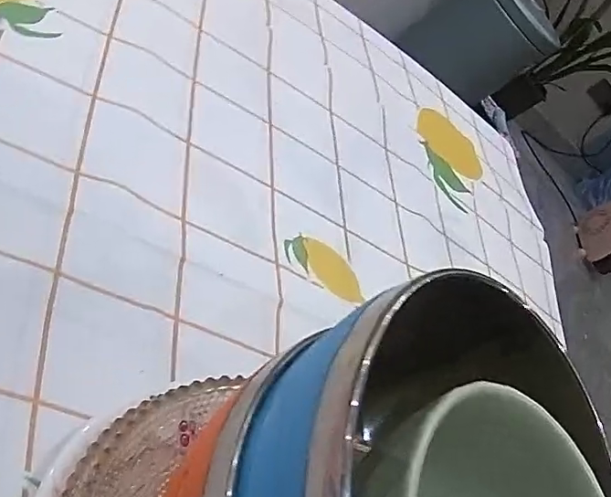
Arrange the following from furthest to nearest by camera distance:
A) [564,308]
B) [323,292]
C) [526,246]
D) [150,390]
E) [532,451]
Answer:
[564,308] → [526,246] → [323,292] → [150,390] → [532,451]

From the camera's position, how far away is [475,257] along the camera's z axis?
0.460m

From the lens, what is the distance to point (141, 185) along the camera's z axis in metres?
0.269

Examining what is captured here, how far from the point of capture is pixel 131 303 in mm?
235

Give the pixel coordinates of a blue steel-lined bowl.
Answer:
(277, 470)

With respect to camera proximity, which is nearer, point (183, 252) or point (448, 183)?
point (183, 252)

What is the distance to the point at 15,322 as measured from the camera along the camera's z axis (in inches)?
7.84

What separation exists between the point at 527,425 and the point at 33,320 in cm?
15.0

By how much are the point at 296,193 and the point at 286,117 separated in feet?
0.182

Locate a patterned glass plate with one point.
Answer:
(112, 461)

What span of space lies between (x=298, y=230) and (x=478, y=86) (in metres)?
1.321

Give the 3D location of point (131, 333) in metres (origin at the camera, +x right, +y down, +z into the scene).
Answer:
(-0.060, 0.028, 0.228)

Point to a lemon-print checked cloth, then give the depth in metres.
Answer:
(38, 223), 0.225 metres

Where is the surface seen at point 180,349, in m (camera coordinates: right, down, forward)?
(-0.045, 0.036, 0.239)

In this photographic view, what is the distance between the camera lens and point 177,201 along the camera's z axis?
279 mm

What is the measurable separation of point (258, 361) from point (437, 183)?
25.5cm

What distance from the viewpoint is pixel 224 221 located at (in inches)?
11.53

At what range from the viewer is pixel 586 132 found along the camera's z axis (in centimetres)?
229.6

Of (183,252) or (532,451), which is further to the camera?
(183,252)

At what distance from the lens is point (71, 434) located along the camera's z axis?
0.191m
